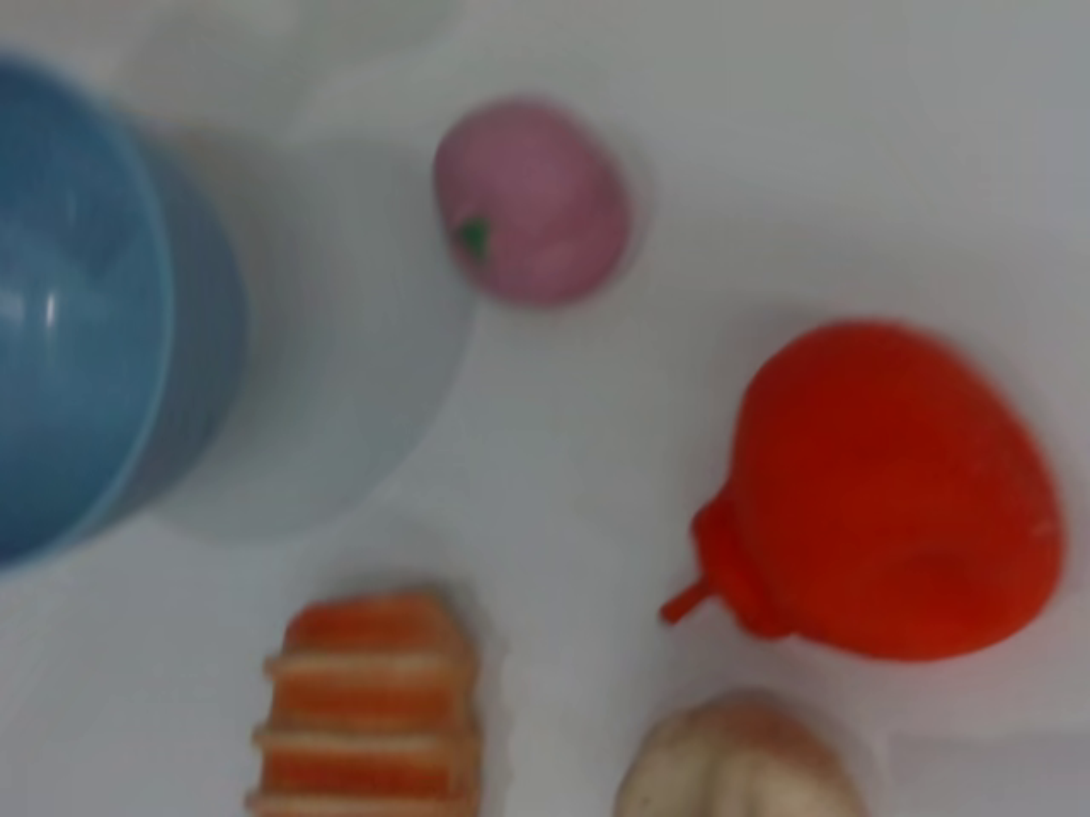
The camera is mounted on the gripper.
Edge to edge, how wide is the pink ball at <535, 208> (inches)? Return JSON. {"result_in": 2.2}
Can you see whether the pink ball at <535, 208> or the blue bowl at <123, 298> is farther from the camera? Return JSON. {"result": "blue bowl"}
